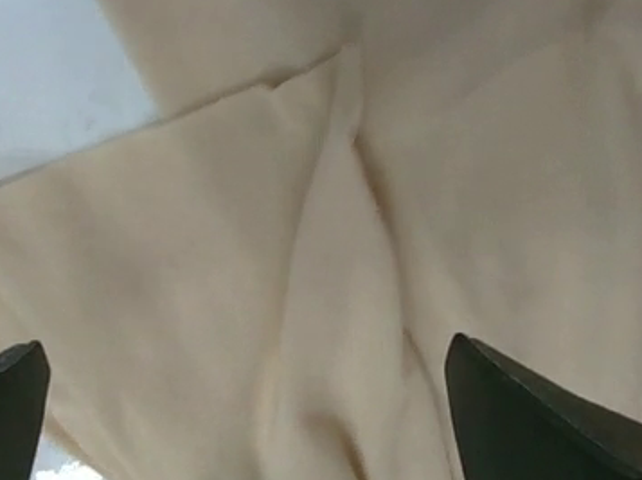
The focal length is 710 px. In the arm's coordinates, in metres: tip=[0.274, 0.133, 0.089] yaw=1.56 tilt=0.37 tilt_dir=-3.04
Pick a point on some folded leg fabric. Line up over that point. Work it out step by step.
Folded leg fabric: at (383, 196)
Spot straight below the gripper: (255, 203)
Error right in the image: about 0.039 m
Error up in the image: about 0.003 m
Image right, in the arm's axes = (cos(yaw), sin(yaw)) = (cos(1.56), sin(1.56)) = (0.011, 1.000)
Image up, in the arm's axes = (-sin(yaw), cos(yaw)) = (-1.000, 0.011)
Move = error right * image right + error up * image up = 0.039 * (0.011, 1.000) + 0.003 * (-1.000, 0.011) = (-0.003, 0.039) m
Goal = tip + move = (0.274, 0.133) + (-0.003, 0.039) = (0.271, 0.172) m
Distance to move = sqrt((-0.003)^2 + 0.039^2) = 0.039 m
Lined up before the move (within 0.02 m)? 0.039 >= 0.02, so no
